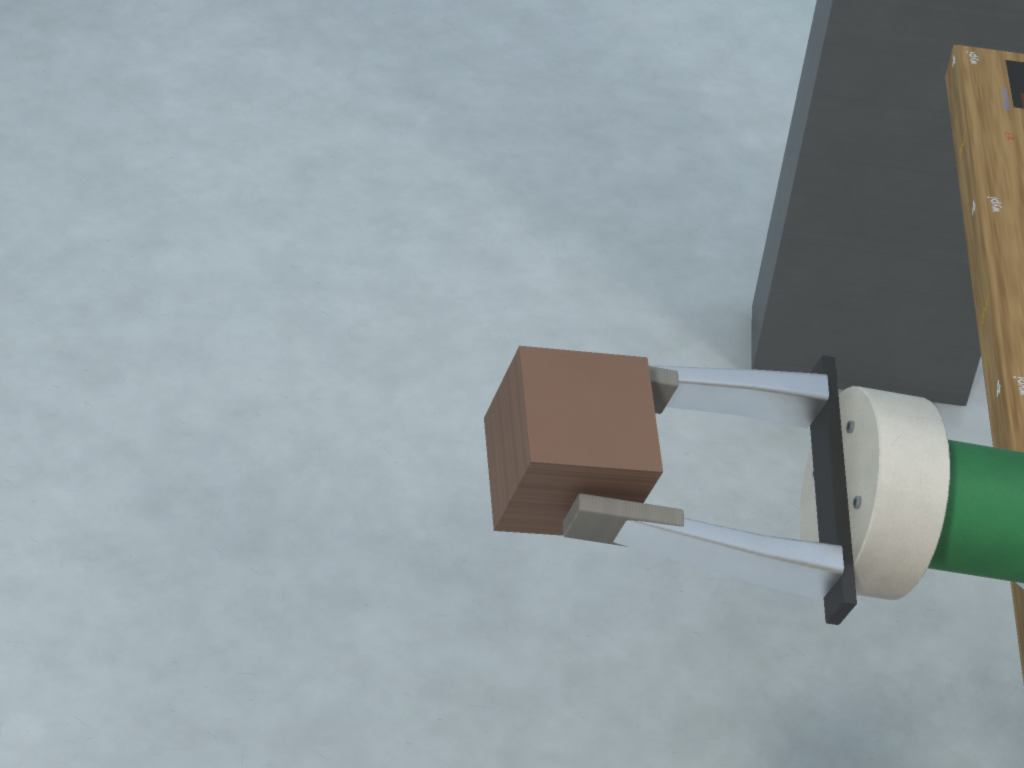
**Question:** Find the depth of the cube at (569, 436). Report lengths in m. Roughly is fine.
**Answer:** 0.8

**Question:** Find the depth of pixel (104, 155). Report lengths in m. Roughly is fine.
**Answer:** 2.8

**Question:** Find the depth of pixel (511, 367). Report lengths in m. Roughly is fine.
**Answer:** 0.8

**Question:** Find the depth of pixel (931, 126). Report lengths in m. Roughly is fine.
**Answer:** 2.3

**Question:** Find the depth of pixel (1019, 136). Report lengths in m. Roughly is fine.
**Answer:** 1.5

**Question:** Find the depth of pixel (540, 693). Report lengths in m. Roughly is fine.
**Answer:** 2.1

